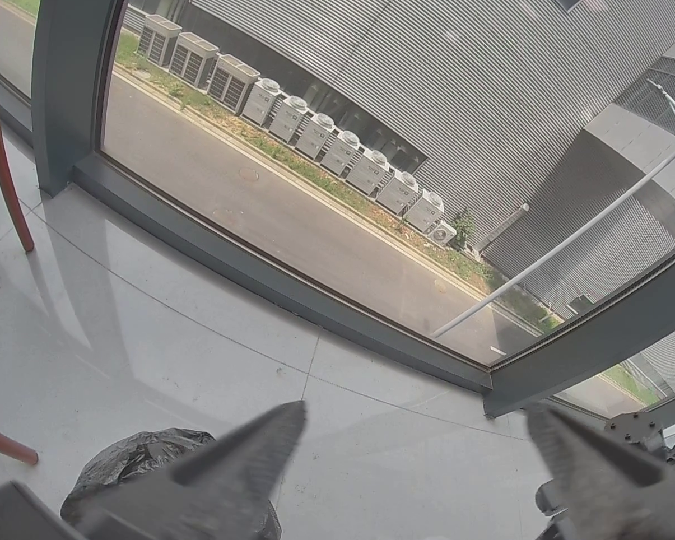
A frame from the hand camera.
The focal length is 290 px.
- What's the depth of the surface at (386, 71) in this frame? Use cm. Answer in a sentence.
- The surface at (386, 71) sits 49.7 centimetres from the camera.
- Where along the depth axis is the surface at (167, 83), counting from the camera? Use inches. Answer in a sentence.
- From where the picture was taken, the surface at (167, 83) is about 22.9 inches away.
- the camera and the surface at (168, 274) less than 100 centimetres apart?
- yes
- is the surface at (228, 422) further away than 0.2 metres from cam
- yes
